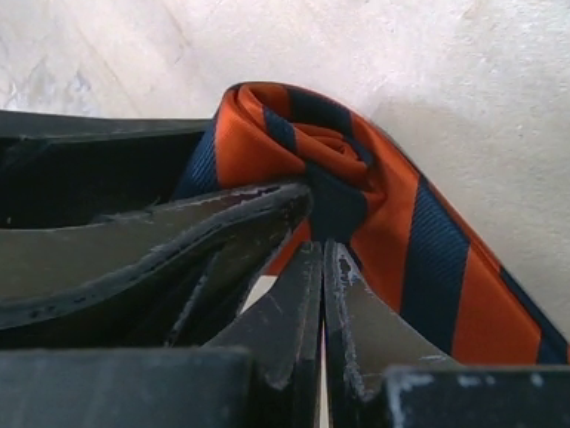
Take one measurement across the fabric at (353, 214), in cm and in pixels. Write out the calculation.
Physical span ≈ 11.2 cm
Endpoints: (208, 128), (568, 343)
Span in the image = √((568 - 208)² + (343 - 128)²) = 419 px
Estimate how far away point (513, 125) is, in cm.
16.6
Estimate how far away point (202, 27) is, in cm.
24.7
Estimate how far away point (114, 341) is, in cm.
10.8
